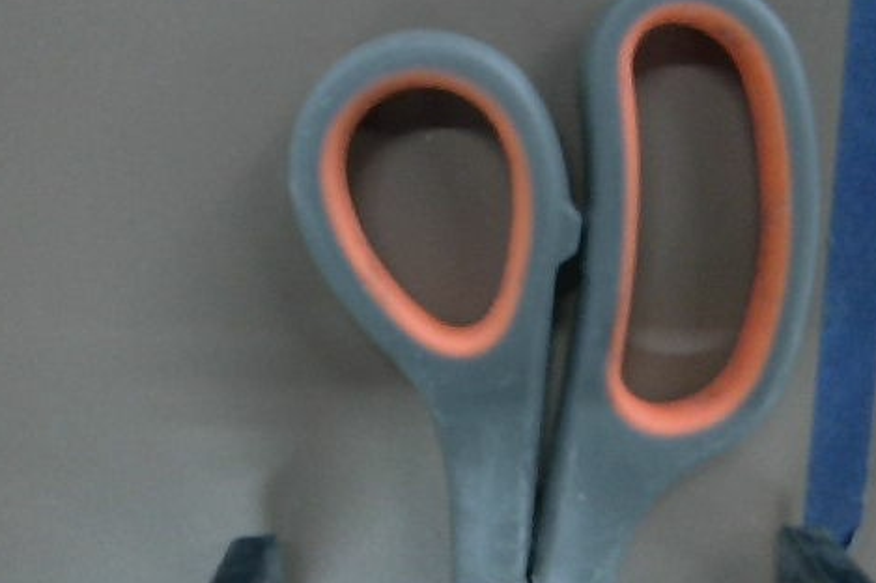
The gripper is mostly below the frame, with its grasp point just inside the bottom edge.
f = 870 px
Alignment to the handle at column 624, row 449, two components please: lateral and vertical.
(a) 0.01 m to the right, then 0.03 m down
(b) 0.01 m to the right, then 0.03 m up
(b)
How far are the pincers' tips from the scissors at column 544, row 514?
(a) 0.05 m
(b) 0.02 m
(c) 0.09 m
(b)
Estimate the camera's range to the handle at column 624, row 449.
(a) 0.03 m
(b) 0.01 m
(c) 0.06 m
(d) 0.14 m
(d)
